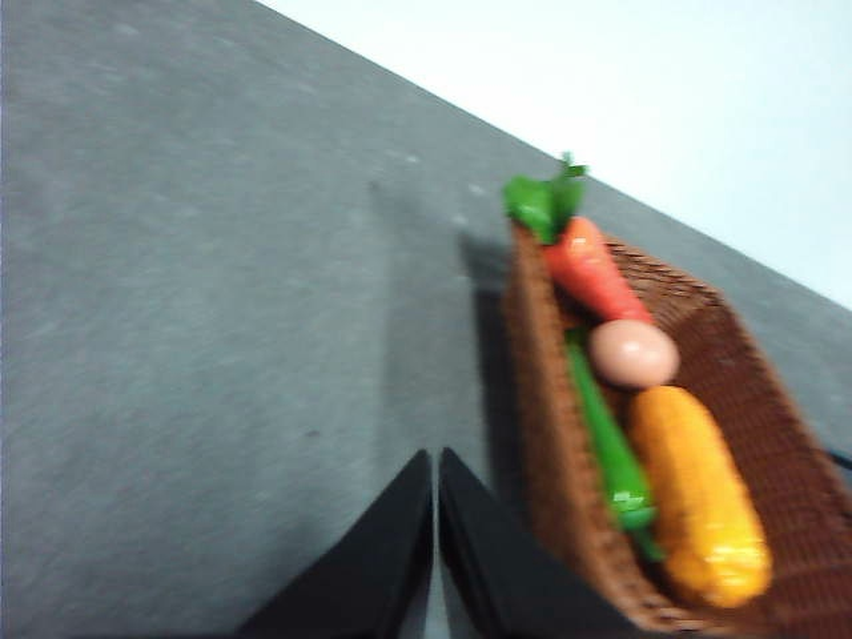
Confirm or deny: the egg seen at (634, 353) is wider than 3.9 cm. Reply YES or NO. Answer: YES.
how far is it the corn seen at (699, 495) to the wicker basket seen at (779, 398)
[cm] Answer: About 14.3 cm.
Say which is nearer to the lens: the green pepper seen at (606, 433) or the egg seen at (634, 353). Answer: The green pepper.
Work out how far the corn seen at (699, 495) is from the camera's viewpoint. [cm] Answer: About 28.1 cm.
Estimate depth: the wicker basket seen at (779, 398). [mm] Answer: About 383 mm.
